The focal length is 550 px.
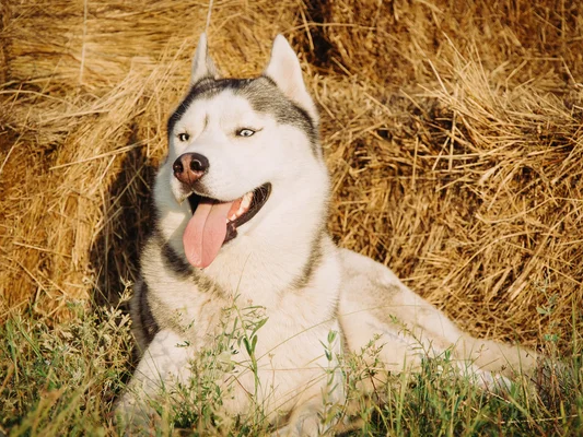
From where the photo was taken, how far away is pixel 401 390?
81.0 inches

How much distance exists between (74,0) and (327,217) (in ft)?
9.65

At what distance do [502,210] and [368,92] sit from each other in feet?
5.49

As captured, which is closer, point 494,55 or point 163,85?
point 163,85

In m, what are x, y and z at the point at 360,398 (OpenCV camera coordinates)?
(0.27, 0.71, 2.15)

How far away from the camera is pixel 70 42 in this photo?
4.32 meters

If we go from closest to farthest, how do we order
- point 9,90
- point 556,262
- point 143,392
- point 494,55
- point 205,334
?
point 143,392 < point 205,334 < point 556,262 < point 9,90 < point 494,55

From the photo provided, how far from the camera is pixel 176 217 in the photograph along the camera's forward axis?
291 cm

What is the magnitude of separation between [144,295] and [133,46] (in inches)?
92.4

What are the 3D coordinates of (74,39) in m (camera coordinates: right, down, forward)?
(-1.71, -1.41, 4.34)

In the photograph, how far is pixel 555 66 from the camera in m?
5.23

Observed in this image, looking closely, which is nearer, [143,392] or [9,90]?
[143,392]

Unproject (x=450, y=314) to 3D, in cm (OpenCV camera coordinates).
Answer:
(113, 68, 387)

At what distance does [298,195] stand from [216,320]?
2.66 ft

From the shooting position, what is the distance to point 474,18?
524cm

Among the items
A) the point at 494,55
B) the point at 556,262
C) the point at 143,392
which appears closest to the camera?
the point at 143,392

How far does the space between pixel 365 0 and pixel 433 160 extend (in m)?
1.97

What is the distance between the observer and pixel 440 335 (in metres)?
3.43

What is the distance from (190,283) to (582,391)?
1831 mm

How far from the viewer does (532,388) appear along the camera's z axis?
2.29 metres

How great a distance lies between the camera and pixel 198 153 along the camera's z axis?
255 cm

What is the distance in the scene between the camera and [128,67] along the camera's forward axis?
4442 millimetres

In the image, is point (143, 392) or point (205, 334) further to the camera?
point (205, 334)
